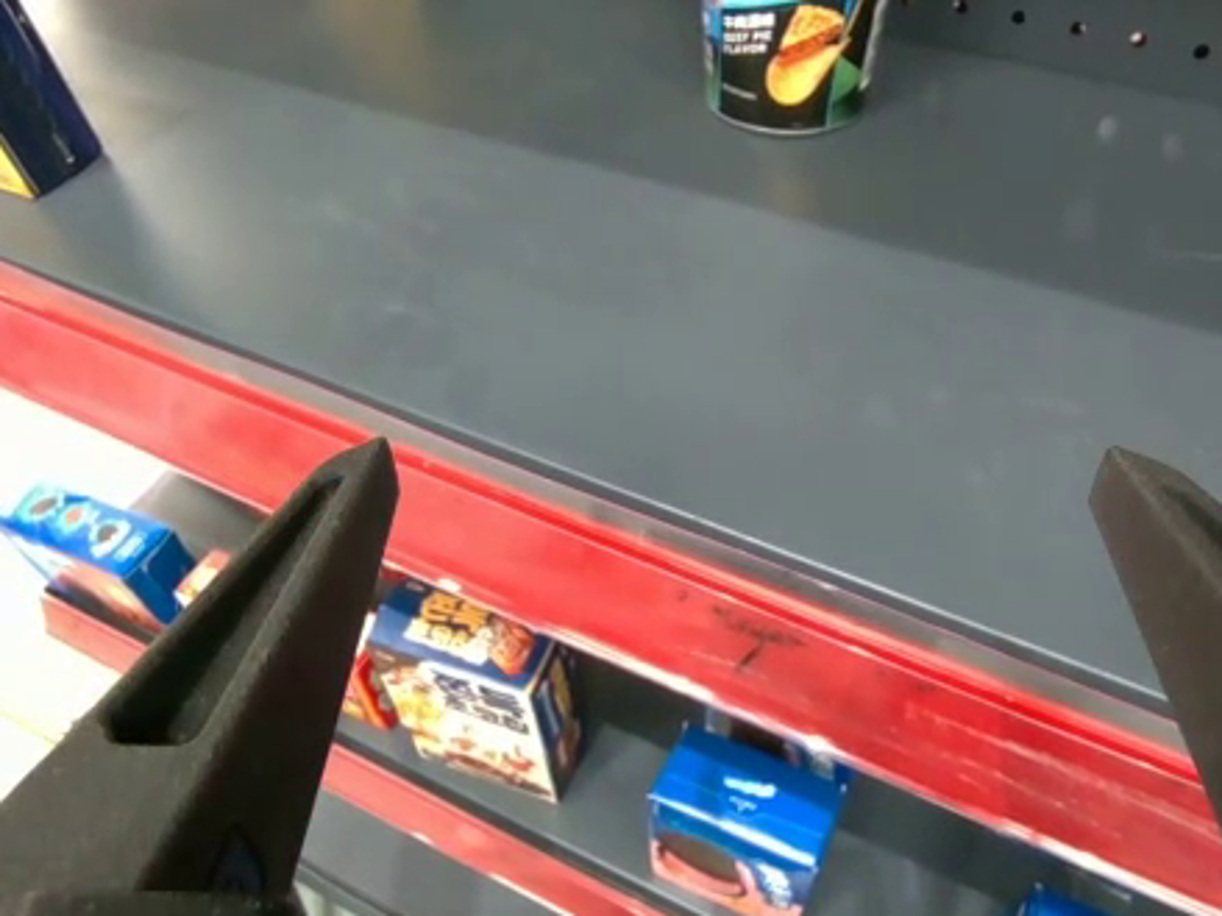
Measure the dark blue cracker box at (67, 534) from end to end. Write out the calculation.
Real size ≈ 13.4 cm
Edge pixels: (8, 507), (177, 586)
Size in pixels = √((177 − 8)² + (586 − 507)²) = 187 px
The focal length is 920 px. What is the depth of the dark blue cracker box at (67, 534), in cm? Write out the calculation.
Depth = focal length × real size ÷ size in pixels = 920 × 13.4 ÷ 187 = 65.9 cm
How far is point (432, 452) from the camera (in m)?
0.29
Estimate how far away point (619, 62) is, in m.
0.42
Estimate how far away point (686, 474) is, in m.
0.28
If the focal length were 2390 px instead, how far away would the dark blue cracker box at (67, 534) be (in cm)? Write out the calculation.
Depth = focal length × real size ÷ size in pixels = 2390 × 13.4 ÷ 187 = 171.3 cm
